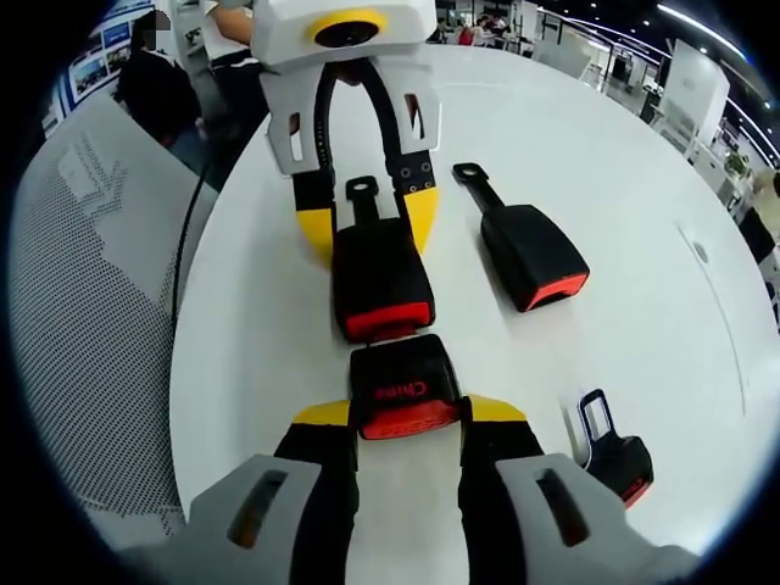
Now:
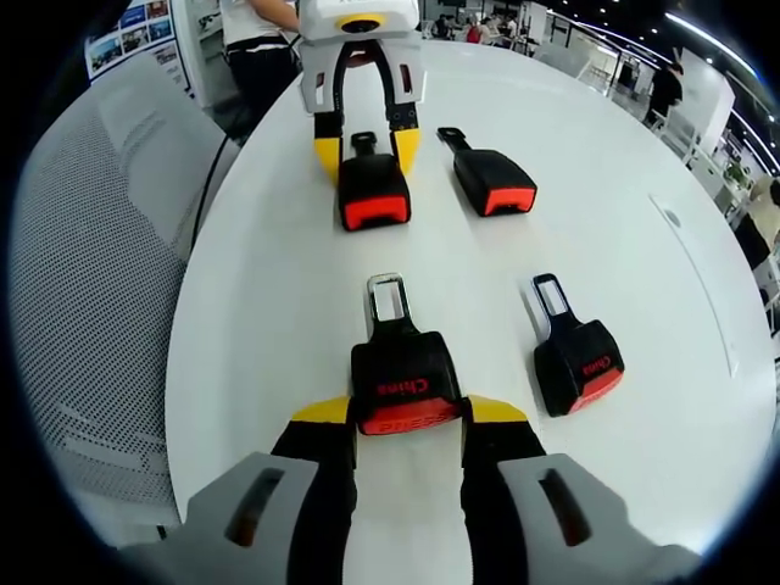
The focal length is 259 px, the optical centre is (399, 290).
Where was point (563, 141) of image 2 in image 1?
[590, 169]
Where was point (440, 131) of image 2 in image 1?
[456, 169]
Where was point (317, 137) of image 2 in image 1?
[299, 208]
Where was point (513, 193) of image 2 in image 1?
[563, 283]
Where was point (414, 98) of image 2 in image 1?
[428, 143]
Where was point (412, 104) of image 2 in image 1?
[425, 152]
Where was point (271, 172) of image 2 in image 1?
[251, 233]
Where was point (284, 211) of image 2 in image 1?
[269, 299]
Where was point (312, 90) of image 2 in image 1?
[285, 141]
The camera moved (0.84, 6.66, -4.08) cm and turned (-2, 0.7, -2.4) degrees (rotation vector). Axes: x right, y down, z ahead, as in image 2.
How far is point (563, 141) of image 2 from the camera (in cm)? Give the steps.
Match in image 1: (590, 169)
Lens distortion: too large to triangulate
Depth ≈ 28.5 cm
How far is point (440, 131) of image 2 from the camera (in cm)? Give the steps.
Match in image 1: (456, 169)
Lens distortion: too large to triangulate
Depth ≈ 26.2 cm
